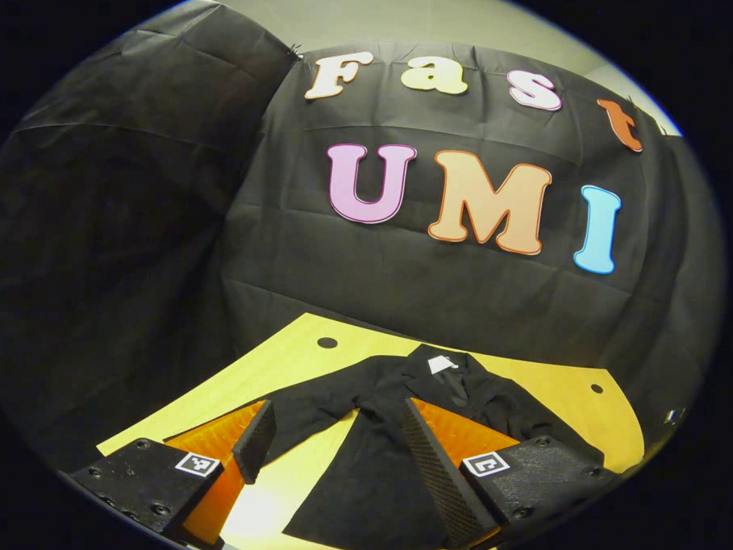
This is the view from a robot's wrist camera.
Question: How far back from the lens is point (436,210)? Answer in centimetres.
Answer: Its depth is about 66.6 centimetres.

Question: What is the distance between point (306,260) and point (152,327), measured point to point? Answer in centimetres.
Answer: Approximately 56.9 centimetres.

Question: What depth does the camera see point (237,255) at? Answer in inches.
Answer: I'd say 34.6 inches.

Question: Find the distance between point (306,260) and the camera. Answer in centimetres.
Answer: It's 83.4 centimetres away.

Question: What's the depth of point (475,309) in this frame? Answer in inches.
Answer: 26.0 inches or so.

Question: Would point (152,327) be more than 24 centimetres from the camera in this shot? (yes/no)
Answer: yes

